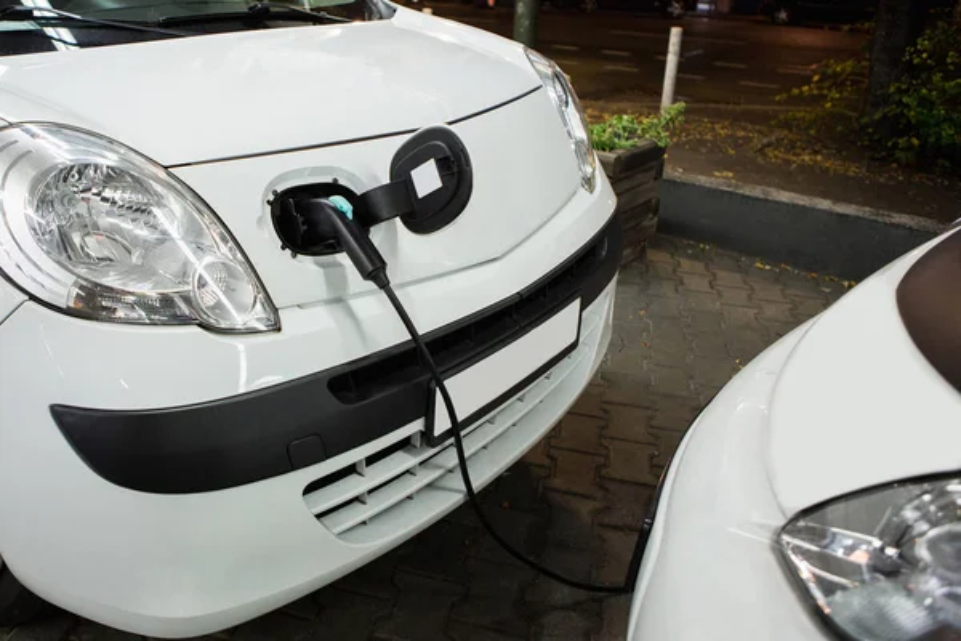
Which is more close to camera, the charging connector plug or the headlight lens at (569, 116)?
the charging connector plug
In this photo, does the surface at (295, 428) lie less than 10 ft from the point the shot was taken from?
yes
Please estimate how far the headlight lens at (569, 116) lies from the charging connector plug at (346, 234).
3 ft
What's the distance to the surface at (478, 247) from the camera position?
8 ft
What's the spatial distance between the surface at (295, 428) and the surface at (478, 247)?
2 ft
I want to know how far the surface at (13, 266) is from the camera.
7 ft
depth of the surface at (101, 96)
7 ft
